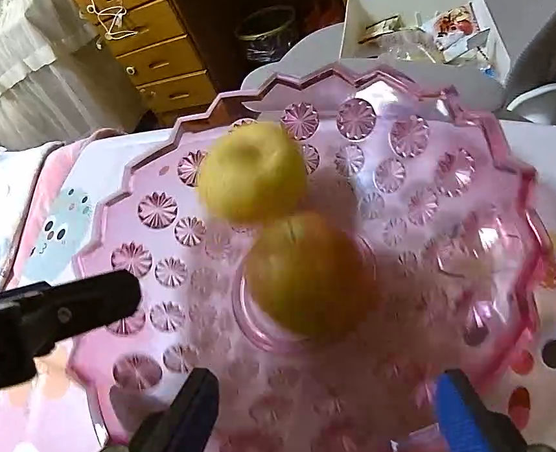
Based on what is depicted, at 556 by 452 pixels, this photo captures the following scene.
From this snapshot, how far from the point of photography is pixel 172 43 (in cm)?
118.1

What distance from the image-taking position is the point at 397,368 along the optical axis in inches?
7.38

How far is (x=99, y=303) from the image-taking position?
0.424ft

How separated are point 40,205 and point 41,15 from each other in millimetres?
884

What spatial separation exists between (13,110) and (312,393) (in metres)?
1.778

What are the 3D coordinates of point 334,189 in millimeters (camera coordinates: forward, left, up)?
(273, -38, 26)

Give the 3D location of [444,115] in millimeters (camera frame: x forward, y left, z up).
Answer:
(216, -97, 68)

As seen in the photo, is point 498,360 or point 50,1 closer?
point 498,360

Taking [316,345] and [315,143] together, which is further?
[315,143]

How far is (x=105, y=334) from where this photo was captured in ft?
0.738

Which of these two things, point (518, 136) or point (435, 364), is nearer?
point (435, 364)

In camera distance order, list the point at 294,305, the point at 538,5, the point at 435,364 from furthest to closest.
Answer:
the point at 538,5 > the point at 294,305 > the point at 435,364

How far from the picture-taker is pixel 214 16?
1.242 metres

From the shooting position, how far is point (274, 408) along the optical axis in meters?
0.195

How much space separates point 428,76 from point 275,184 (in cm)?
19.2

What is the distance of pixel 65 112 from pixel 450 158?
1573mm

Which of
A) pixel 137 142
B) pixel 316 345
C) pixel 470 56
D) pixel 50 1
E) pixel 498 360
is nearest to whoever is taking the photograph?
pixel 498 360

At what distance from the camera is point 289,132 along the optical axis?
283 millimetres

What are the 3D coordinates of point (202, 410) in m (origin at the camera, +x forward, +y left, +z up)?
(0.093, 0.020, -0.047)

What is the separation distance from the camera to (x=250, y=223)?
24.2 cm

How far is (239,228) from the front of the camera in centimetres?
29.0

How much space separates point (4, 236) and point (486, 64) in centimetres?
88.7

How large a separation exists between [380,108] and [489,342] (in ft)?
0.547
